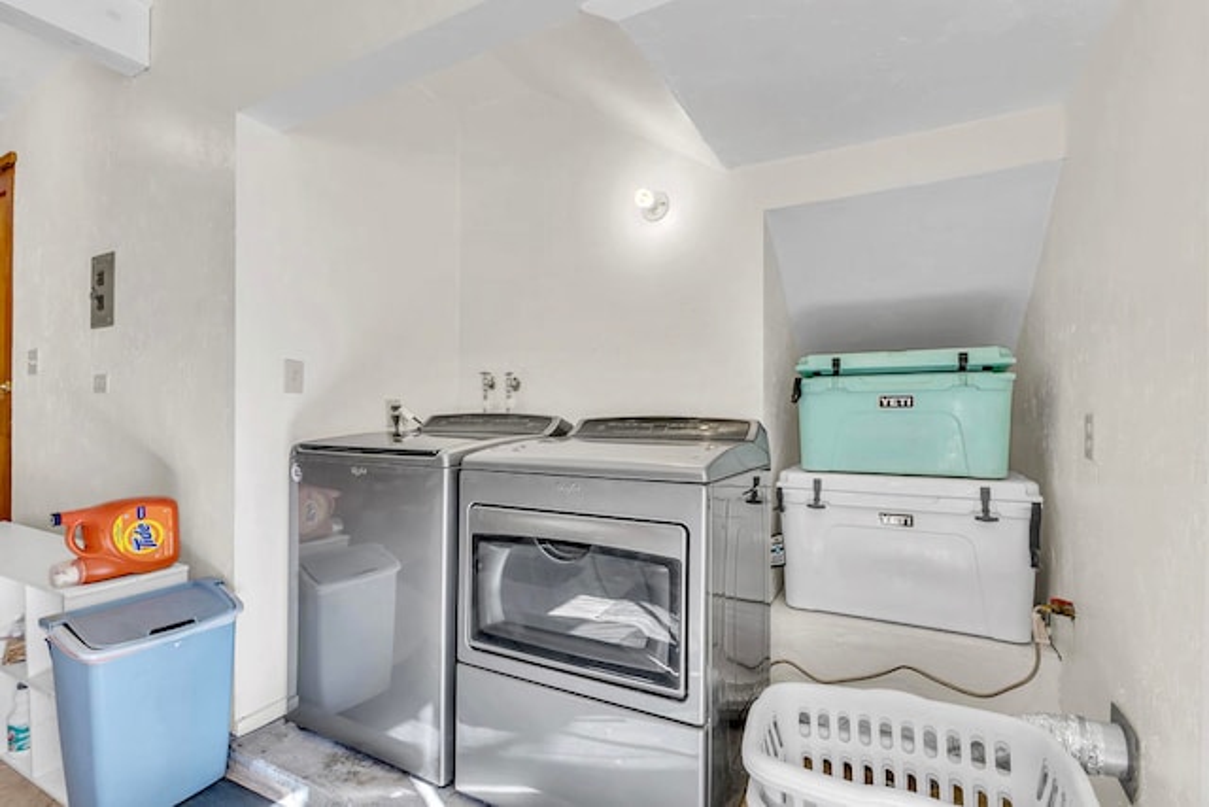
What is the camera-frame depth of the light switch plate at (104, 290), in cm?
241.2
